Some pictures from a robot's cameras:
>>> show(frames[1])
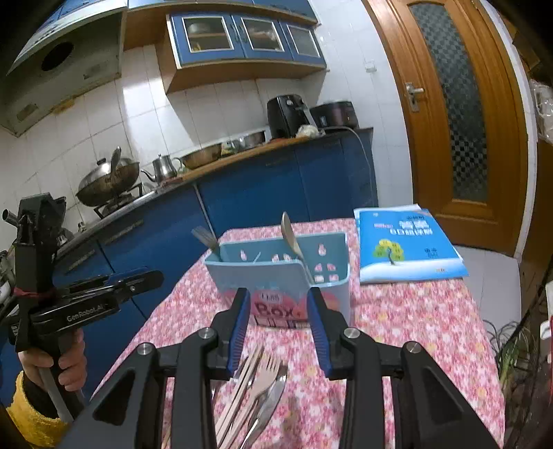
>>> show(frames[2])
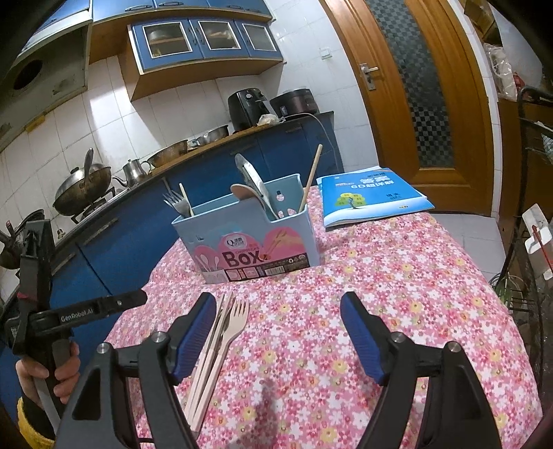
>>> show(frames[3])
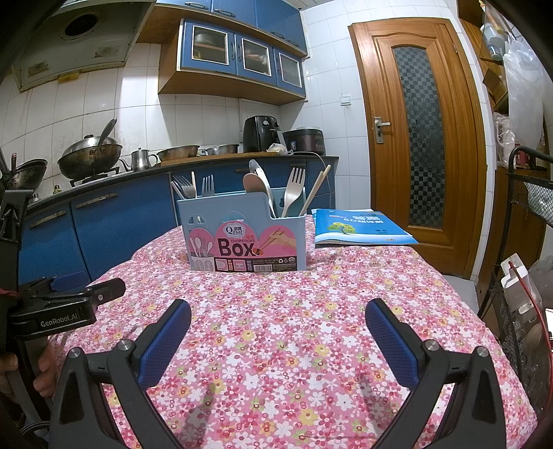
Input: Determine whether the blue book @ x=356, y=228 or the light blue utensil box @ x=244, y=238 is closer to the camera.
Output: The light blue utensil box
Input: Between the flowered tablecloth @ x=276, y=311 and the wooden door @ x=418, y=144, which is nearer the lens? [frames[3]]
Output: The flowered tablecloth
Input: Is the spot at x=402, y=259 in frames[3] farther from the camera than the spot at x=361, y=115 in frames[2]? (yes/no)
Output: No
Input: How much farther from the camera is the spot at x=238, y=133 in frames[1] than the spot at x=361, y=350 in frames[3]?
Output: 108.0 centimetres
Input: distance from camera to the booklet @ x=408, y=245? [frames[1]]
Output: 34.9 centimetres
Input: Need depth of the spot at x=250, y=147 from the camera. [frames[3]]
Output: 127.2 centimetres
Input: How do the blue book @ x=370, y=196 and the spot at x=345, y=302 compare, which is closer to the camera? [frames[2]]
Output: The spot at x=345, y=302
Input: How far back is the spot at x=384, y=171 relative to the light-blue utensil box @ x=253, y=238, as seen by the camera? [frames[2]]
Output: 21.8 centimetres
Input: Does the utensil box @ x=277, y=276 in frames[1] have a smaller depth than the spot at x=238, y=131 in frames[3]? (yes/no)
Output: Yes
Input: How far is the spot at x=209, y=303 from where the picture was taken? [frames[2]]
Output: 10.4 centimetres
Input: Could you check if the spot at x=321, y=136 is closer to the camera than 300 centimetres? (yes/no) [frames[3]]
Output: Yes
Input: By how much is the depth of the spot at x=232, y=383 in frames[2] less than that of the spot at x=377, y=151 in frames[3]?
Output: 102.6 centimetres
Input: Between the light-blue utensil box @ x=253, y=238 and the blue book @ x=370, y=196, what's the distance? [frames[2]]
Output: 25.2 centimetres
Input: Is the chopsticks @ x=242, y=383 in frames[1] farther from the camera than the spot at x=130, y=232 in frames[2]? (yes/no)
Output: No
